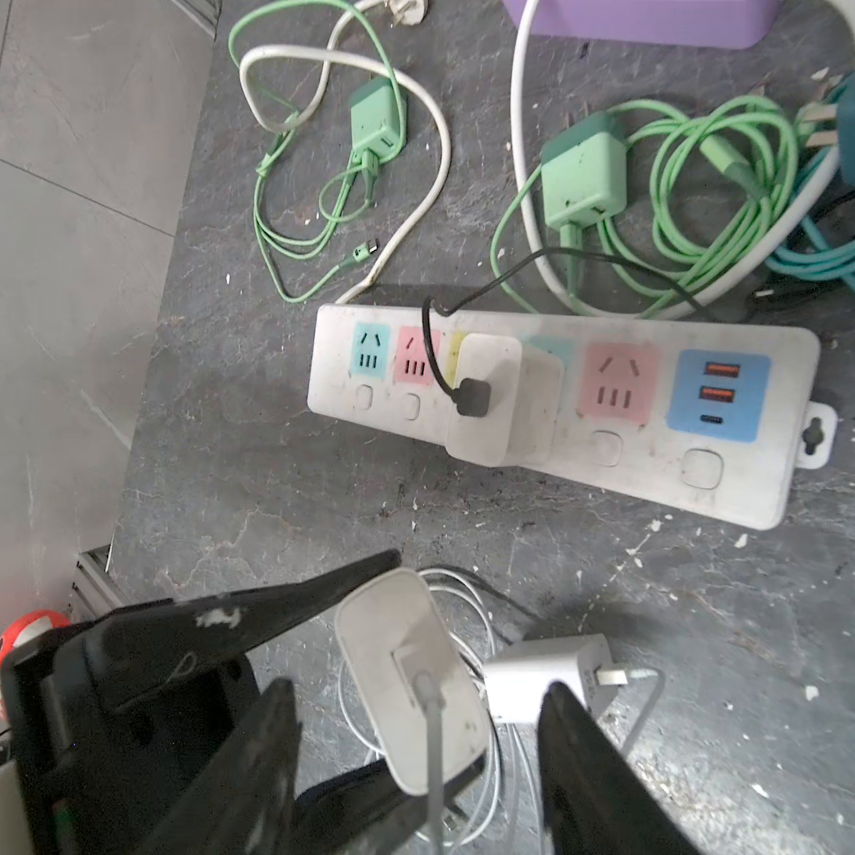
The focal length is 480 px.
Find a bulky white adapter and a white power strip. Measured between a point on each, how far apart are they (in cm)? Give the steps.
Bulky white adapter: at (541, 663), depth ≈ 22.4 cm
White power strip: at (683, 414), depth ≈ 21.5 cm
Gap in the image plane ≈ 12.5 cm
Depth gap = 22.4 − 21.5 = 0.9 cm
Distance = √(gap in the image plane² + depth gap²) = √(12.5² + 0.9²) = 12.5 cm
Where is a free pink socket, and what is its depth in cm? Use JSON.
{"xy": [616, 393], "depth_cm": 23.3}
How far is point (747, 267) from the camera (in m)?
0.22
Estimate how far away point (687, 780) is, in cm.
22.6
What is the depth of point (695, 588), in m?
0.23
